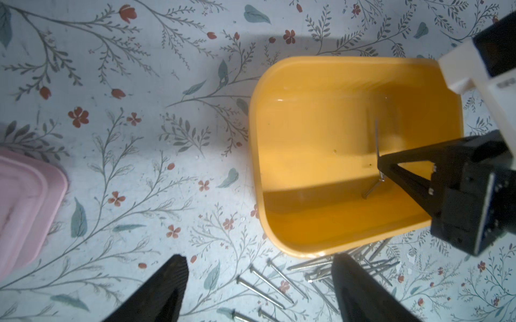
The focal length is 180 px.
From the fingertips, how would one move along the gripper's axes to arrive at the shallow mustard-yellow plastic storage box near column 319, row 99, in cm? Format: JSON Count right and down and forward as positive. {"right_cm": 7.8, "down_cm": -5.0, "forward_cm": 17.1}
